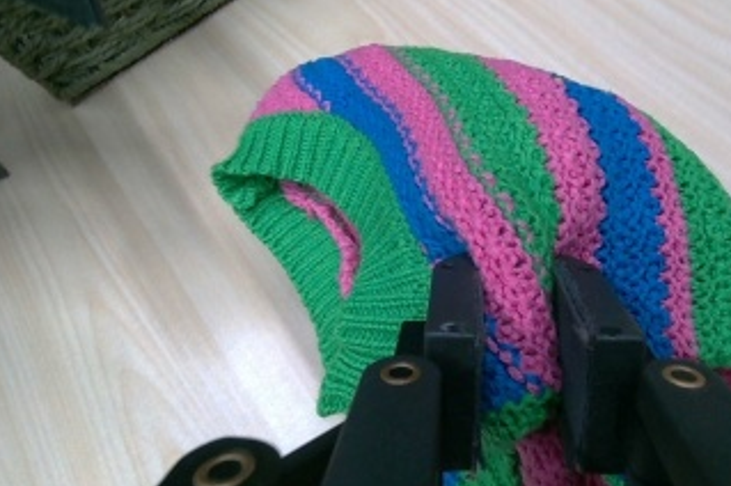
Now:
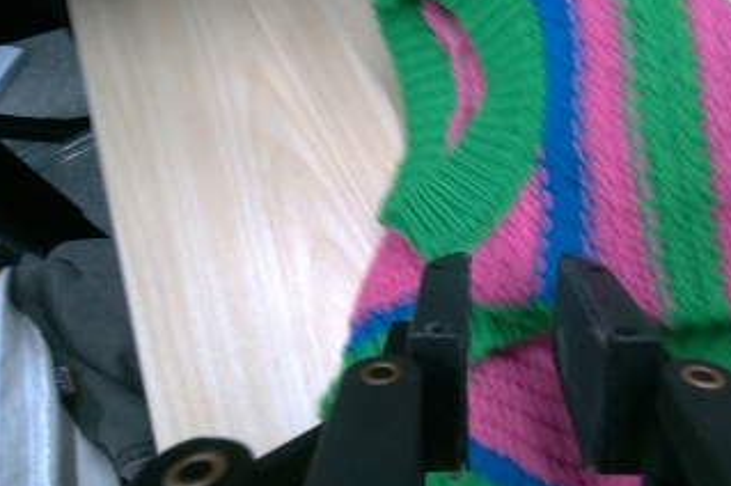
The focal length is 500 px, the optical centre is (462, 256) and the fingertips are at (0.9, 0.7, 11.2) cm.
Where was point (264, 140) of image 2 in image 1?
[111, 364]
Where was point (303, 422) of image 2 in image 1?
out of view
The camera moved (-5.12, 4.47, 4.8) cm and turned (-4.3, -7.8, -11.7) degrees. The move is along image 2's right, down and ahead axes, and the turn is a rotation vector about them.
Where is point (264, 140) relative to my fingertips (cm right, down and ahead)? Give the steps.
In image 1: (111, 364)
Lens distortion: small
Without the rotation = (111, 364) rotated by (4.3, 7.8, 11.7) degrees = (197, 258)
Disparity in y = 258 - 140 = 118 px
Pixels from centre = 258 - 256 = 2 px
Depth = (focal length * move down - pixels from centre * move ahead) / disparity = (500 * 4.47 - 2 * 4.8) / 118 = (2235 - 9.6) / 118 = 2225.4 / 118 = 18.9 cm
Right of the camera = (x - centre x) * depth / focal length = (264 - 462) * 18.9 / 500 = -7.5 cm
Down from the camera = (y - centre y) * depth / focal length = (140 - 256) * 18.9 / 500 = -4.4 cm
Offset = (right, down, depth) - fingertips = (-7.5, -4.4, 18.9) - (0.9, 0.7, 11.2) = (-8.4, -5.1, 7.7) cm
Would closing now pinch that exact spot? no
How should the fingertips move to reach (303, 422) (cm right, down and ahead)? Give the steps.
In image 1: out of view, so can't triangulate
Depth: about 14.1 cm
Right of the camera = (x - centre x) * depth / focal length = (303 - 462) * 14.1 / 500 = -4.5 cm
Down from the camera = (y - centre y) * depth / focal length = (422 - 256) * 14.1 / 500 = 4.7 cm
Offset = (right, down, depth) - fingertips = (-4.5, 4.7, 14.1) - (0.9, 0.7, 11.2) = (-5.4, 4.0, 2.9) cm
Would closing now pinch that exact spot? no
